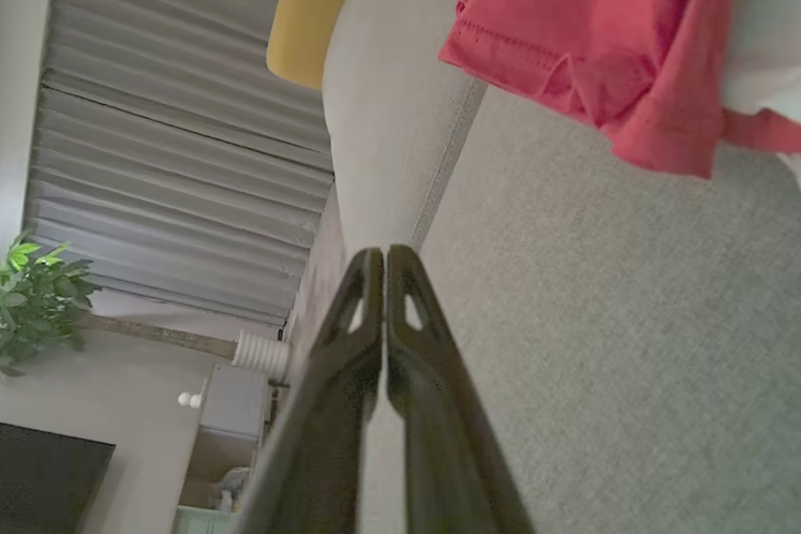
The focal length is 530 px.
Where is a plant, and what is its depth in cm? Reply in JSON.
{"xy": [32, 291], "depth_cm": 303.6}
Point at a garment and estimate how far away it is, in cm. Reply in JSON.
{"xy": [590, 31], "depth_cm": 17.6}
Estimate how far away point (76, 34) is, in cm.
328.9
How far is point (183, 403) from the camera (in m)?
3.09
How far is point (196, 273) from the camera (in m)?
3.97
